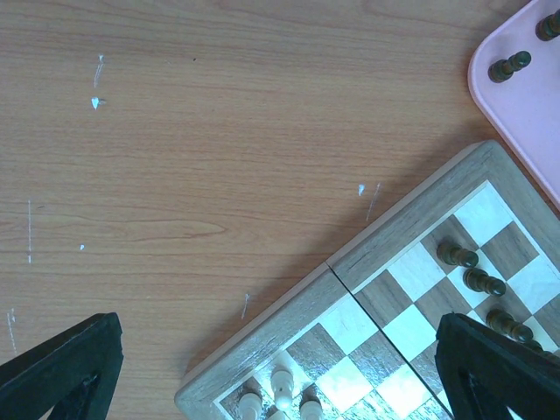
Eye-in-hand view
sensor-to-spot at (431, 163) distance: 25 cm.
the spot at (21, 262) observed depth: 25 cm.
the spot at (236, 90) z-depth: 25 cm.
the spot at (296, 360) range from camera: 23 cm.
